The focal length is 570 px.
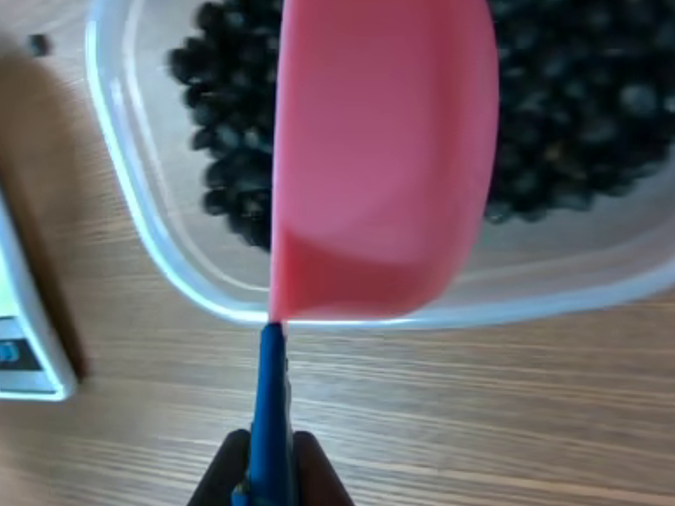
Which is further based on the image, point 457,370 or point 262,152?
point 457,370

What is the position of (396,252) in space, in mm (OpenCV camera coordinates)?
(10, 0, 97)

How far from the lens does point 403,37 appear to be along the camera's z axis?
94mm

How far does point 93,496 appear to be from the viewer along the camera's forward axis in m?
0.38

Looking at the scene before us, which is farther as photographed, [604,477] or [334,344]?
[334,344]

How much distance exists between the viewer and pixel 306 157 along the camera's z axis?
0.298ft

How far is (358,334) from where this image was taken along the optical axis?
24.1 cm

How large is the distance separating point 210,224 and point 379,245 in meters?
0.10

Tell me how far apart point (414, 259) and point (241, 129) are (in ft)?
0.32

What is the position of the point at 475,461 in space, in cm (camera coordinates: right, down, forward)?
(5.5, 8.4, 23.6)

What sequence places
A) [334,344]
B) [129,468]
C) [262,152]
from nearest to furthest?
[262,152]
[334,344]
[129,468]

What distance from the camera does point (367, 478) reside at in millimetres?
264

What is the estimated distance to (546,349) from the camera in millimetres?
210

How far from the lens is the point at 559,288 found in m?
0.13

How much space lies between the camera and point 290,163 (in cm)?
9.1

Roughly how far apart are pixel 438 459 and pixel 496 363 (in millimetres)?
54

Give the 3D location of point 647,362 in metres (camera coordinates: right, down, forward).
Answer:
(0.101, 0.036, 0.197)

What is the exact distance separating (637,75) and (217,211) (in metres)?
0.12

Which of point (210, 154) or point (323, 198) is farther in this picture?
point (210, 154)

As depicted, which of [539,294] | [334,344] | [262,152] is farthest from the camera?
[334,344]

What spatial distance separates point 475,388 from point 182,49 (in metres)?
0.16

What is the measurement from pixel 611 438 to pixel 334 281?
0.16 meters

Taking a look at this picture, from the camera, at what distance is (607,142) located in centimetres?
14.6
